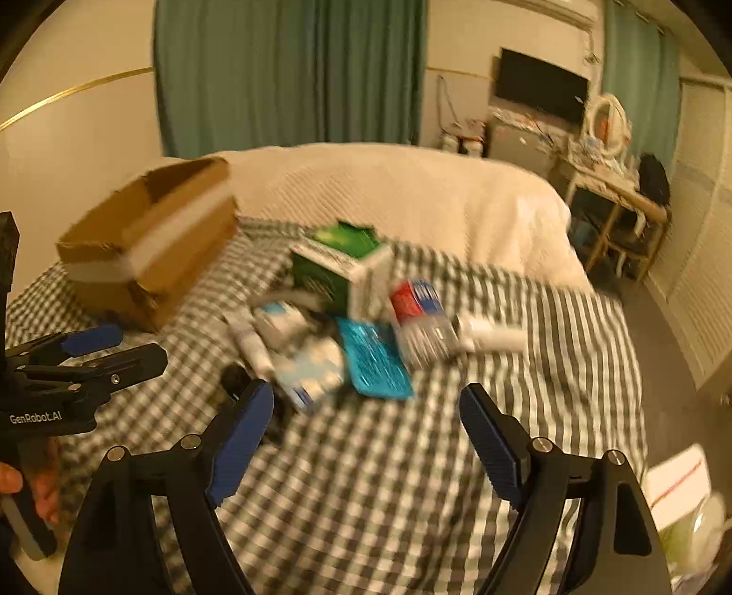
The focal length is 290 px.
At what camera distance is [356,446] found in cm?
22.4

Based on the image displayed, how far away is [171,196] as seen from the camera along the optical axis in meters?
0.29

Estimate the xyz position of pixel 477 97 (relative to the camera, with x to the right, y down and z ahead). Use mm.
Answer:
(827, -1508, 1663)

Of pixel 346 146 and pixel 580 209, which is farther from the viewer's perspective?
pixel 580 209

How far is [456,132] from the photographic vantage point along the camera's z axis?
1.66 m

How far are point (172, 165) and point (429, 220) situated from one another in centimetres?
49.9

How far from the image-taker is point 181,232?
328mm

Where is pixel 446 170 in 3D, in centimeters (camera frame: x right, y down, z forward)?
(17.7, -28.0, 57.4)

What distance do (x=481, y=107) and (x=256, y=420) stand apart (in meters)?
2.36

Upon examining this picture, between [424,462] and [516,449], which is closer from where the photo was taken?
[516,449]

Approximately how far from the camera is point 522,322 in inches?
13.46

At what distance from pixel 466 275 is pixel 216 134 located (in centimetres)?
152.3

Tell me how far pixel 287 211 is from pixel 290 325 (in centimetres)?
29.8

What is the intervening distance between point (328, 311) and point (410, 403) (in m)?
0.14

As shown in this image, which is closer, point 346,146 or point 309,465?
point 309,465

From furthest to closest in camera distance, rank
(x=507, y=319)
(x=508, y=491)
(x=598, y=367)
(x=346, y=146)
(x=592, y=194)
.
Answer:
1. (x=592, y=194)
2. (x=346, y=146)
3. (x=507, y=319)
4. (x=598, y=367)
5. (x=508, y=491)

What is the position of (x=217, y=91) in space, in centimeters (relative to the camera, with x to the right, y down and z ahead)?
(-79.0, -110.9, 109.8)

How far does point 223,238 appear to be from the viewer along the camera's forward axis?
44.9cm

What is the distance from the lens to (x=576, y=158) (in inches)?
58.22

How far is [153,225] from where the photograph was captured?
26.9 cm

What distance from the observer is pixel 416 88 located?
1784 millimetres

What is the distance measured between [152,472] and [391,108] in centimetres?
251.1

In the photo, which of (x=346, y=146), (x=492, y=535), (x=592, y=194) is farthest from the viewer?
(x=592, y=194)
